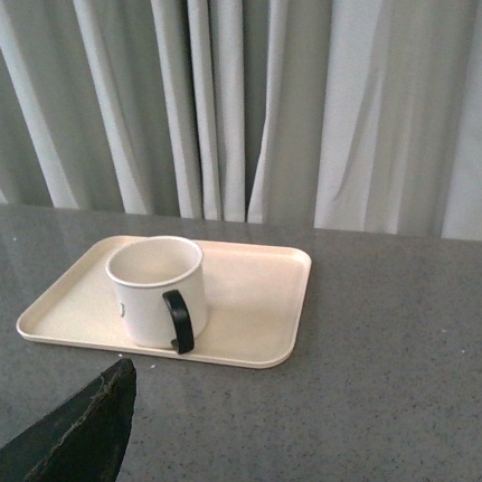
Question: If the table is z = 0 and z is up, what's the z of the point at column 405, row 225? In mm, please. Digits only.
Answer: 16

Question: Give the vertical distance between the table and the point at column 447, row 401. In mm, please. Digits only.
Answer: 0

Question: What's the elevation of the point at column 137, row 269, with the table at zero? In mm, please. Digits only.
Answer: 59

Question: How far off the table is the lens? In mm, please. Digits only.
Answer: 311

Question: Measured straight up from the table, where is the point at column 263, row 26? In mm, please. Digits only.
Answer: 280

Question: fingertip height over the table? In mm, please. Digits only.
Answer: 239

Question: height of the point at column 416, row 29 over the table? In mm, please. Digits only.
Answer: 279

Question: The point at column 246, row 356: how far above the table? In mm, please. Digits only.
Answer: 0

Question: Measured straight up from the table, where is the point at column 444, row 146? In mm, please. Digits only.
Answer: 137

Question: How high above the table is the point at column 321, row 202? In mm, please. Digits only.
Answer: 52

